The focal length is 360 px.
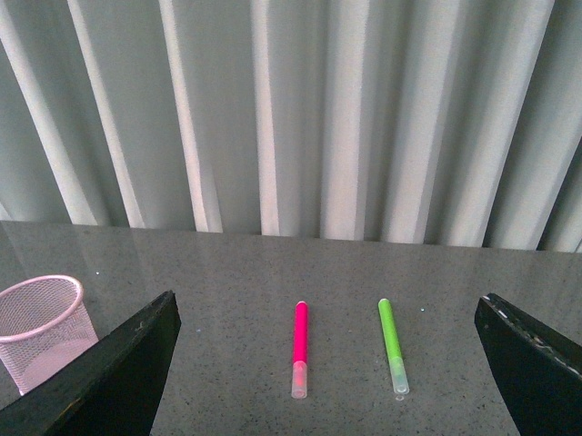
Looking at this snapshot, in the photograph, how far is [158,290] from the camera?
0.53 meters

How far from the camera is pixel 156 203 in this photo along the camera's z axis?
67.3 cm

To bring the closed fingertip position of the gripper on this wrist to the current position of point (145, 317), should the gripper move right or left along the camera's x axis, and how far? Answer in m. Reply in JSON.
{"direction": "left", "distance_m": 0.043}

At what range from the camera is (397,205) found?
0.62 metres

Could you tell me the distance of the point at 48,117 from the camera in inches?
22.39

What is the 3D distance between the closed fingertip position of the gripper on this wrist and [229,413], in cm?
31.6

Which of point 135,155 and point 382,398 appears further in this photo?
point 135,155

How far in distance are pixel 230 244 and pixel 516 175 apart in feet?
1.58

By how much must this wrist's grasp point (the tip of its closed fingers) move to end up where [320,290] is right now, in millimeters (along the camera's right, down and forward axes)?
(34, 75, 424)

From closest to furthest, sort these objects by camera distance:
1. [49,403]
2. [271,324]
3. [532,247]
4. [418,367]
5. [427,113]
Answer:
1. [49,403]
2. [418,367]
3. [271,324]
4. [427,113]
5. [532,247]

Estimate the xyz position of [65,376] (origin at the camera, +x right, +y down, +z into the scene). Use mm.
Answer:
(-42, 29, 68)

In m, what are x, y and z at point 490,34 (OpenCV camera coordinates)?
(0.275, -0.260, 0.495)

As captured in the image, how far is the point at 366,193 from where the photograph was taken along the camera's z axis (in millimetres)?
619

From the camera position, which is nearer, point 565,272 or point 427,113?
point 427,113

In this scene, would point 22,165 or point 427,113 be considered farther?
point 22,165

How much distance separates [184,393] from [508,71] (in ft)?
1.86

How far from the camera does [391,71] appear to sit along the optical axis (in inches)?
21.53

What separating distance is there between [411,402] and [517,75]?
1.428 feet

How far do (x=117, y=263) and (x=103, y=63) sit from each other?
0.30m

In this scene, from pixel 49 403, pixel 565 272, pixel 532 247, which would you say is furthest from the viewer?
pixel 532 247

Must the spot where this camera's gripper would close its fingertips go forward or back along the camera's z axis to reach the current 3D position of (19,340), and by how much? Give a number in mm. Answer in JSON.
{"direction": "forward", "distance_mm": 206}

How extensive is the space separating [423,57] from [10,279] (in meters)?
0.69

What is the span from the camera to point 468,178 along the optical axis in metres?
0.58

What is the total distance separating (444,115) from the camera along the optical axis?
0.52 m

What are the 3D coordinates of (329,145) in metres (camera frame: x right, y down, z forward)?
(0.061, -0.123, 0.581)

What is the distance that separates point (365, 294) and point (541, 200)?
1.067 feet

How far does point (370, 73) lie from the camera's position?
0.50 metres
